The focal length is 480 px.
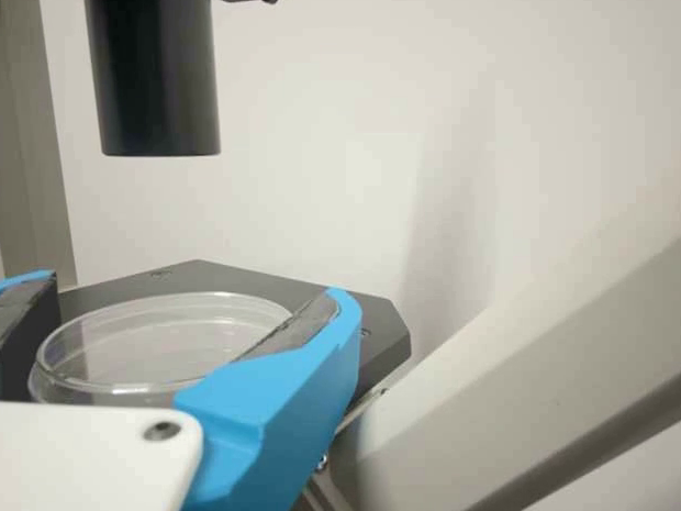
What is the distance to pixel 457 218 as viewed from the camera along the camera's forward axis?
342mm

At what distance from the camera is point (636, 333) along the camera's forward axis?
0.095m

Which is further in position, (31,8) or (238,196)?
(238,196)

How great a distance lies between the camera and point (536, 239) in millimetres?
313

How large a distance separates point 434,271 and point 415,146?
9.4cm

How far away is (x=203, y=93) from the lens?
0.555ft

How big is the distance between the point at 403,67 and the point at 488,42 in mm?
61

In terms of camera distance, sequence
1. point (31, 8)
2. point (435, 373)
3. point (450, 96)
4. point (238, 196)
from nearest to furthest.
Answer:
point (435, 373)
point (31, 8)
point (450, 96)
point (238, 196)

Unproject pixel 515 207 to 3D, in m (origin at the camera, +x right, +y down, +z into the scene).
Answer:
(0.115, -0.032, 0.315)

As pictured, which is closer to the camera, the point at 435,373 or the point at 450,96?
the point at 435,373

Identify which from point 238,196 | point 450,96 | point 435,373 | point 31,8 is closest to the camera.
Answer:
point 435,373

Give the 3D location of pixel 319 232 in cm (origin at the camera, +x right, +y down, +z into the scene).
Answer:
(-1.9, -2.1, 42.5)

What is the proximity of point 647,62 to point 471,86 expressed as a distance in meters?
0.096

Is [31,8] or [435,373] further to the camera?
[31,8]

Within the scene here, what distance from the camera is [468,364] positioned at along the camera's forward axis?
117 mm

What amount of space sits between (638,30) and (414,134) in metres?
0.142

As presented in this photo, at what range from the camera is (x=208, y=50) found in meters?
0.168

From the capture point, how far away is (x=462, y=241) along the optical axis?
0.344 metres

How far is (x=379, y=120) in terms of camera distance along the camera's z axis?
0.362 meters

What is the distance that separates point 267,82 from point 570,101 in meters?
0.250

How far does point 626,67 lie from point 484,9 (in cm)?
9.0

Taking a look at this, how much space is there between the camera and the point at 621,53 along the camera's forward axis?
0.863 feet

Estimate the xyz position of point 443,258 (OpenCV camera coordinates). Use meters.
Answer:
(0.077, 0.002, 0.357)
